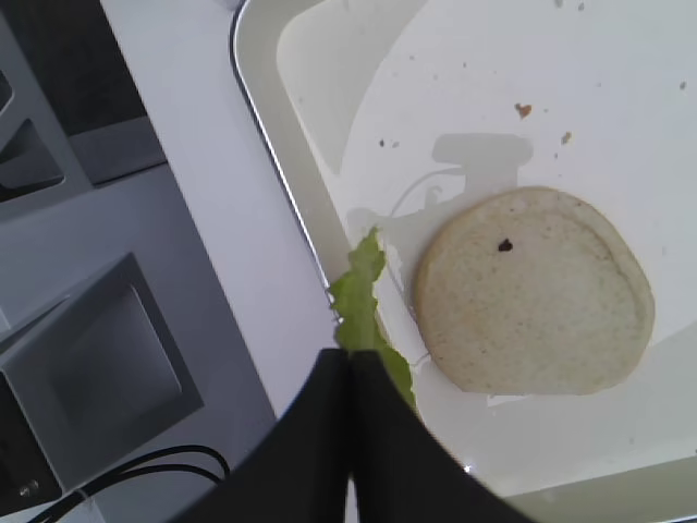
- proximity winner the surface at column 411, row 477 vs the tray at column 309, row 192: the surface at column 411, row 477
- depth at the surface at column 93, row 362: 36.3 cm
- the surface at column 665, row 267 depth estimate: 21.1 cm
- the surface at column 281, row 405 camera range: 26.8 cm
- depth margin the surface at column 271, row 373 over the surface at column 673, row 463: 4.3 cm
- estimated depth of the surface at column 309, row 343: 25.7 cm
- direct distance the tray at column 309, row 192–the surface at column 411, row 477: 16.9 cm
